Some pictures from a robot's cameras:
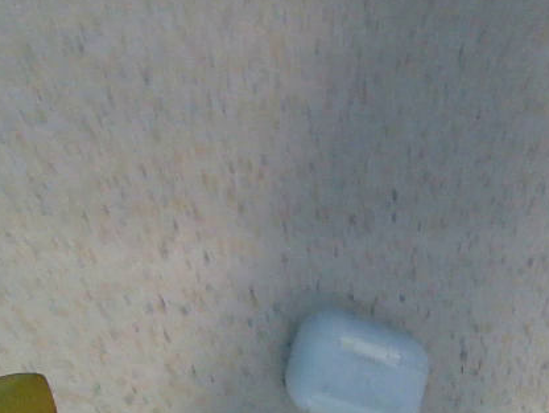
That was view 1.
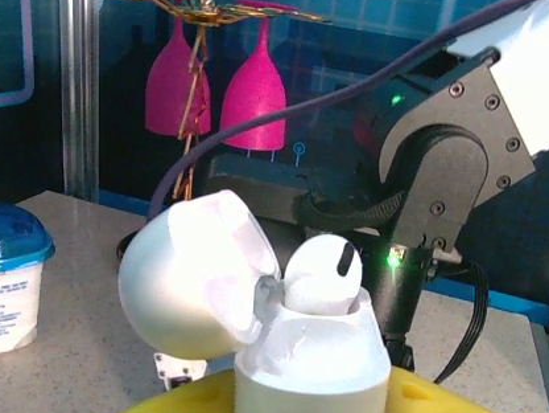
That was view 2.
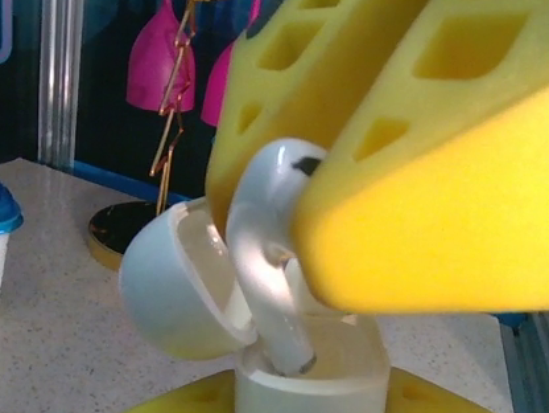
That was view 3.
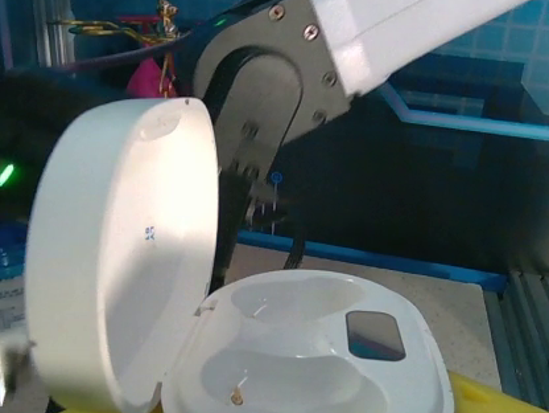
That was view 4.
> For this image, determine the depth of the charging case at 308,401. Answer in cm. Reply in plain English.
The charging case at 308,401 sits 6.6 cm from the camera.
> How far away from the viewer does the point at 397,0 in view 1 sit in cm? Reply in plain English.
The distance between the lens and the point at 397,0 in view 1 is 30.1 cm.
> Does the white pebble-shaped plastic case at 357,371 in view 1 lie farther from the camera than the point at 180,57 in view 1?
no
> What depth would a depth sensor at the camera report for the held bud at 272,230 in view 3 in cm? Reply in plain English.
The held bud at 272,230 in view 3 has a depth from the camera of 5.9 cm.
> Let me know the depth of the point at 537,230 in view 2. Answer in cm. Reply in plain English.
Along the camera's viewing axis, the point at 537,230 in view 2 is 64.3 cm out.
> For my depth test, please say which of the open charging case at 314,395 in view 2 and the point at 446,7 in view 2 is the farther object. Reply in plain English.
When the open charging case at 314,395 in view 2 and the point at 446,7 in view 2 are compared by camera distance, the farther is the point at 446,7 in view 2.
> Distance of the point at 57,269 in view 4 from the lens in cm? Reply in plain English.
The distance between the lens and the point at 57,269 in view 4 is 5.3 cm.
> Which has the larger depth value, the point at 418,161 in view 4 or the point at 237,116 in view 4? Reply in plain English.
Out of the point at 418,161 in view 4 and the point at 237,116 in view 4, the one further from the camera is the point at 418,161 in view 4.
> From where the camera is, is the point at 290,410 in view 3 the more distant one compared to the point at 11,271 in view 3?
no
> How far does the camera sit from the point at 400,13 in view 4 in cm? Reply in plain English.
Judging by eye, the point at 400,13 in view 4 is 23.4 cm from the camera.
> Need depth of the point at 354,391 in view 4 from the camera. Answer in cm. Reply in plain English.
The photo places the point at 354,391 in view 4 at a depth of 6.6 cm.
